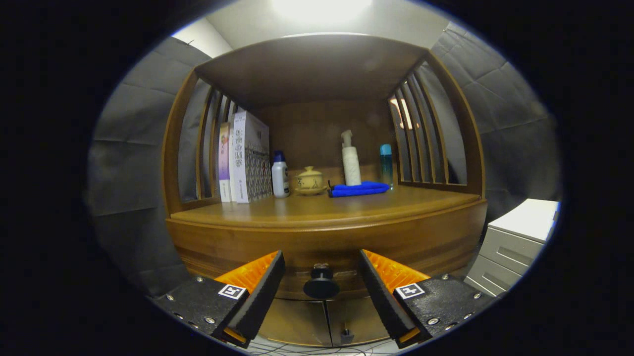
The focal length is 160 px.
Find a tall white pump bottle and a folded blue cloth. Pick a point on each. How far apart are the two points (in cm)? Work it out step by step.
Tall white pump bottle: at (350, 160), depth ≈ 43.2 cm
Folded blue cloth: at (359, 188), depth ≈ 35.8 cm
Gap across the image ≈ 8.5 cm
Depth gap = 43.2 - 35.8 = 7.4 cm
Distance = sqrt(gap across the image^2 + depth gap^2) = sqrt(8.5^2 + 7.4^2) = 11.3 cm
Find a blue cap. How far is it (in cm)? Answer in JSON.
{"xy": [279, 157], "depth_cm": 40.2}
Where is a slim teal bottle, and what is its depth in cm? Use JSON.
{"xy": [386, 163], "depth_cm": 43.3}
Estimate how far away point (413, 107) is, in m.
0.344
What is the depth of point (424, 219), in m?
0.167
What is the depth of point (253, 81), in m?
0.326
